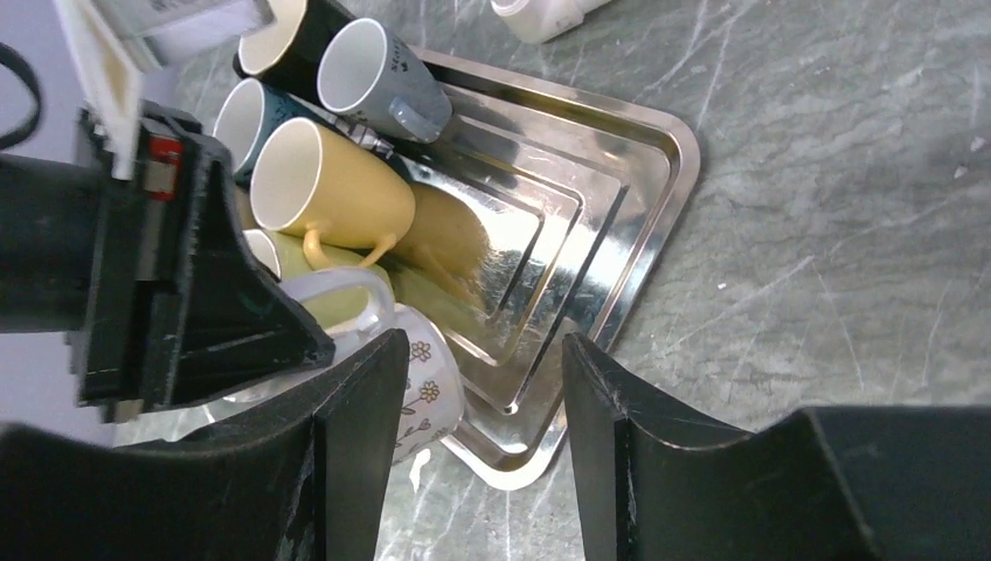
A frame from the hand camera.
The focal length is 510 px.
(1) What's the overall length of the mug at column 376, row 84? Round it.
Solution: around 4 in
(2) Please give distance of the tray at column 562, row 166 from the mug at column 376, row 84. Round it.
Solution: Approximately 5 in.
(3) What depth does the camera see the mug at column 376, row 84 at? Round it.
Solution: I'd estimate 13 in.
